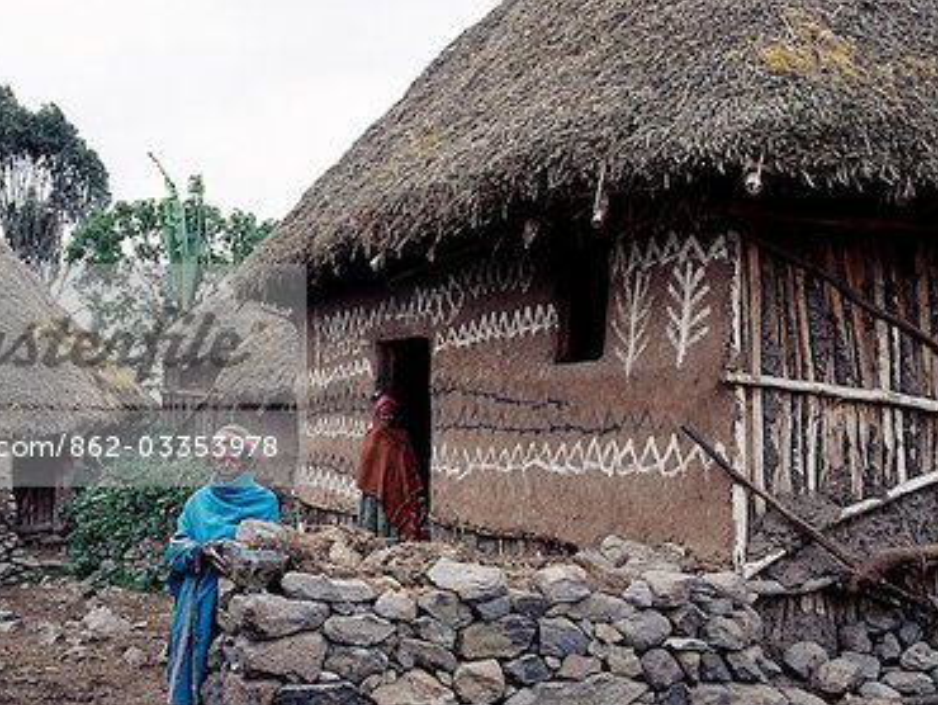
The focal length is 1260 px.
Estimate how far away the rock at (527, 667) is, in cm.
542.2
